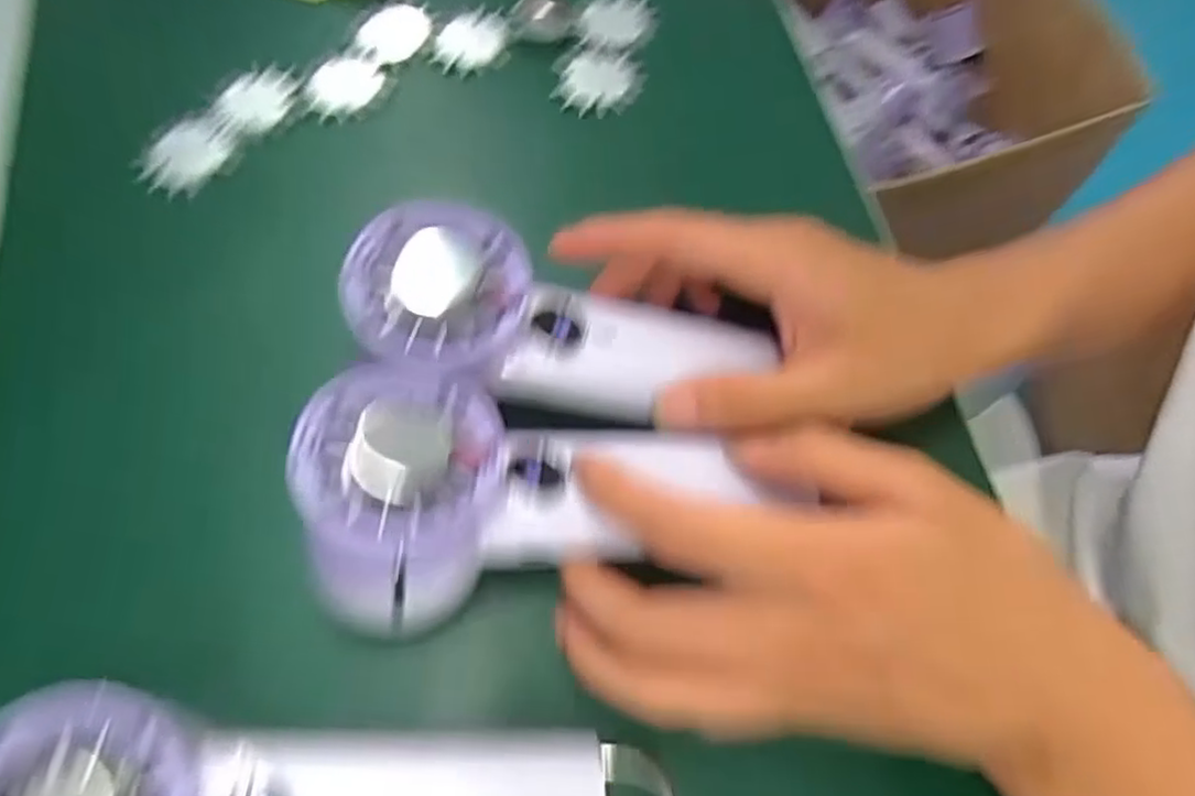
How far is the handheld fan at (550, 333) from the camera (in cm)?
28.7
